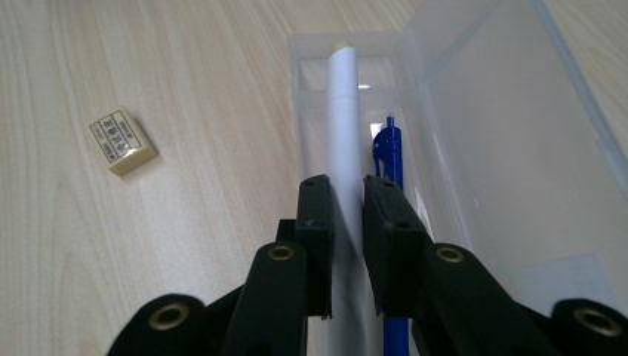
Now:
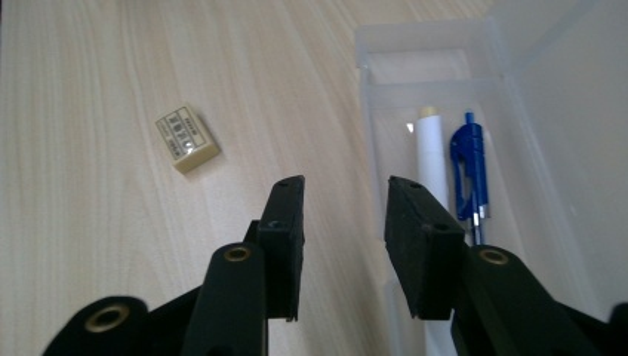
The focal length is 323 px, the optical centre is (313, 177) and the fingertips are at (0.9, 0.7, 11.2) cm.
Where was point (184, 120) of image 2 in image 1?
[119, 124]
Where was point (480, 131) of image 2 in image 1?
[399, 133]
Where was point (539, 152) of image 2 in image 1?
[447, 153]
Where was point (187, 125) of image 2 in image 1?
[122, 128]
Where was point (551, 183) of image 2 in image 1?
[457, 181]
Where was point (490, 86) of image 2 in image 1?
[410, 93]
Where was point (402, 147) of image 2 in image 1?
[331, 148]
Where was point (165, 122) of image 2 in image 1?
[99, 125]
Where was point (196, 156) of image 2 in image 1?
[132, 159]
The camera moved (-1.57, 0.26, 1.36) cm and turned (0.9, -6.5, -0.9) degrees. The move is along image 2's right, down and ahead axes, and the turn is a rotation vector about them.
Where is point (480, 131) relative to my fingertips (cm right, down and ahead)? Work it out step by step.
Match in image 1: (399, 133)
Lens distortion: small
Without the rotation = (399, 133) rotated by (-0.9, 6.5, 0.9) degrees = (440, 138)
Parallax in x = 440 - 480 = -40 px
Pixels from centre = 440 - 313 = 127 px
Depth = (focal length * move right - pixels from centre * move ahead) / parallax = (323 * (-1.57) - 127 * 1.36) / (-40) = (-507.11 - 172.72) / (-40) = -679.83 / (-40) = 17.0 cm
Right of the camera = (x - centre x) * depth / focal length = (480 - 313) * 17.0 / 323 = 8.8 cm
Down from the camera = (y - centre y) * depth / focal length = (131 - 177) * 17.0 / 323 = -2.4 cm
Offset = (right, down, depth) - fingertips = (8.8, -2.4, 17.0) - (0.9, 0.7, 11.2) = (7.9, -3.1, 5.8) cm
Between the fingers? no
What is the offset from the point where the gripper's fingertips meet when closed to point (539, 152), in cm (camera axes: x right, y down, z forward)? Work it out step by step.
Match in image 1: (447, 153)
Lens distortion: small
Without the rotation = (447, 153) rotated by (-0.9, 6.5, 0.9) degrees = (492, 159)
Parallax in x = 492 - 539 = -47 px
Pixels from centre = 492 - 313 = 179 px
Depth = (focal length * move right - pixels from centre * move ahead) / parallax = (323 * (-1.57) - 179 * 1.36) / (-47) = (-507.11 - 243.44) / (-47) = -750.55 / (-47) = 16.0 cm
Right of the camera = (x - centre x) * depth / focal length = (539 - 313) * 16.0 / 323 = 11.2 cm
Down from the camera = (y - centre y) * depth / focal length = (152 - 177) * 16.0 / 323 = -1.2 cm
Offset = (right, down, depth) - fingertips = (11.2, -1.2, 16.0) - (0.9, 0.7, 11.2) = (10.3, -1.9, 4.8) cm
Between the fingers? no
